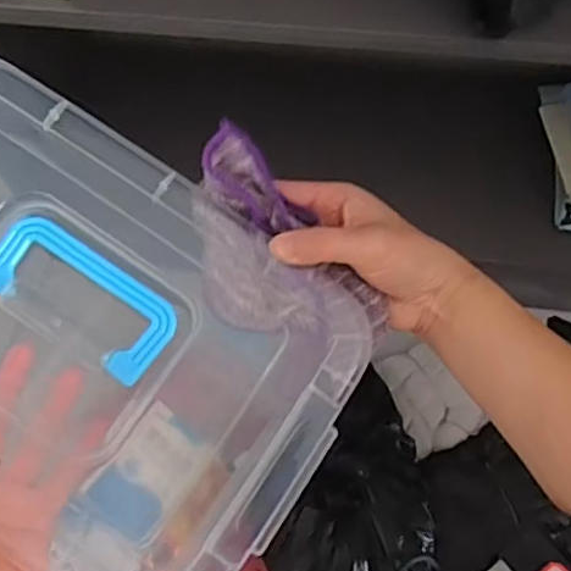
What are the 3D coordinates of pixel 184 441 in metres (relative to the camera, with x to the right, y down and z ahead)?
(-0.103, 0.160, 0.696)

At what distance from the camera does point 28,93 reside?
41.6 cm

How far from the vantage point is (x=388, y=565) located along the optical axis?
24.17 inches

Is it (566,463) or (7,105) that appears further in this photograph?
(7,105)

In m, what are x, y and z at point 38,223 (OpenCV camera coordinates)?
(-0.146, -0.036, 0.402)

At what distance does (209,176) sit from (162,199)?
3.4 cm

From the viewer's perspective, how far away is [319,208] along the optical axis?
42.4cm

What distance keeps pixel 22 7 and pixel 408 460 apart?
0.534m

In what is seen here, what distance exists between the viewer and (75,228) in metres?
0.404

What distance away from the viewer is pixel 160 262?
406 millimetres

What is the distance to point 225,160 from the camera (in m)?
0.393

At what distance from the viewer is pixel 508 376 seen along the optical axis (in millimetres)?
387

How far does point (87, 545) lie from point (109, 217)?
0.399 metres

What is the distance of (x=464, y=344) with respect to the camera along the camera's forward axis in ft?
1.320

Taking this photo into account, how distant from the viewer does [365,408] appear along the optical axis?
676 mm

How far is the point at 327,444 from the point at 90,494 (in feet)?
1.227

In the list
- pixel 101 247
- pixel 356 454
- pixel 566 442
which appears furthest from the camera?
pixel 356 454

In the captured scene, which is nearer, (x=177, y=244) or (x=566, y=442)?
(x=566, y=442)

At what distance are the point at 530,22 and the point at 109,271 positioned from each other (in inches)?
14.11

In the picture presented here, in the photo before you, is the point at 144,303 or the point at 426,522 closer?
the point at 144,303

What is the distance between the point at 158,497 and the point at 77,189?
0.385 metres

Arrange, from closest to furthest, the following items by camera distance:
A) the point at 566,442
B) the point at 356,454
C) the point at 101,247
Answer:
the point at 566,442 → the point at 101,247 → the point at 356,454

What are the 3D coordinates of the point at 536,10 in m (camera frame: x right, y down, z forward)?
(0.184, -0.202, 0.505)
